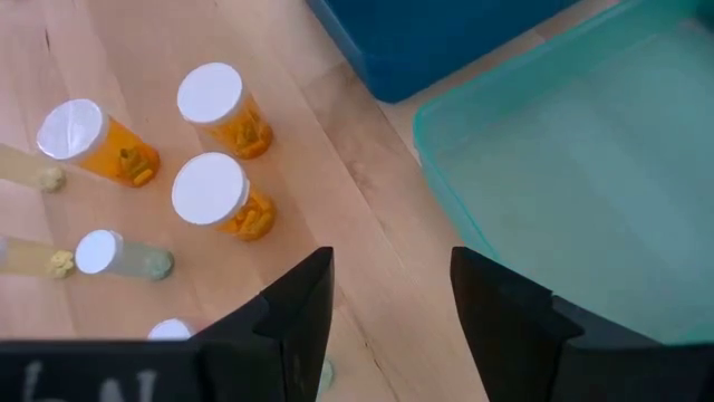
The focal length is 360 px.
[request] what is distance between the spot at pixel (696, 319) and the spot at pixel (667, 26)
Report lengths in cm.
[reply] ~20.8 centimeters
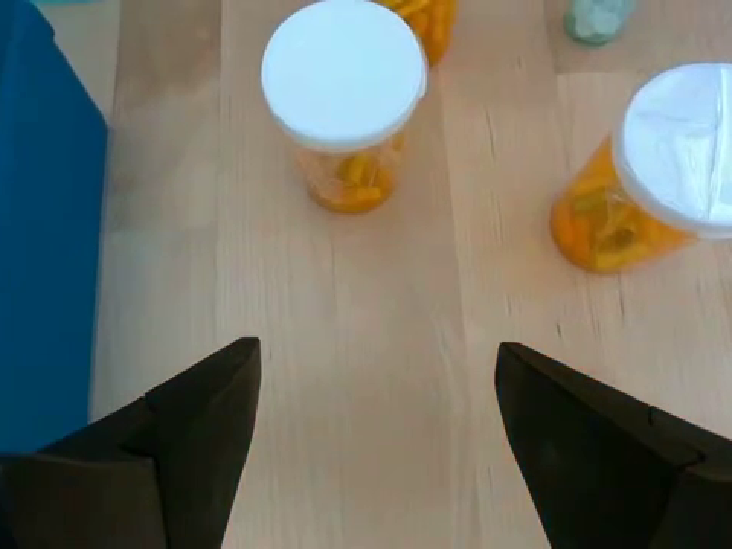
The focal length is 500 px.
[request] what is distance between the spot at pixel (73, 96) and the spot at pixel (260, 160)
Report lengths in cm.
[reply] ~7.2 centimeters
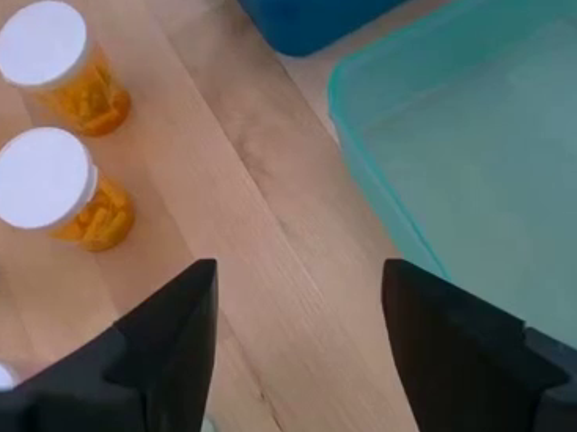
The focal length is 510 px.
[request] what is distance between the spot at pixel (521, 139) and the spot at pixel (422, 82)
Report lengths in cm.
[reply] ~5.6 centimeters
